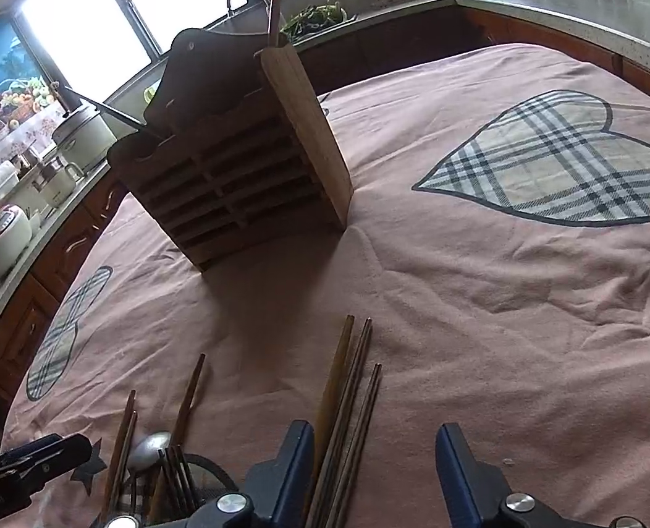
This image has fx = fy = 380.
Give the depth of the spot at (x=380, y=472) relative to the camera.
Approximately 132 millimetres.

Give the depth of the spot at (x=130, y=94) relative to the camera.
Approximately 1834 millimetres.

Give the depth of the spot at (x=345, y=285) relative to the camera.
Approximately 224 millimetres.

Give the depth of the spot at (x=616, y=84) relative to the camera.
Approximately 274 millimetres.

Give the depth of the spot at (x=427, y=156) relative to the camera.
Approximately 300 millimetres.

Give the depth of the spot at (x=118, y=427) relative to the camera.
Approximately 225 millimetres.

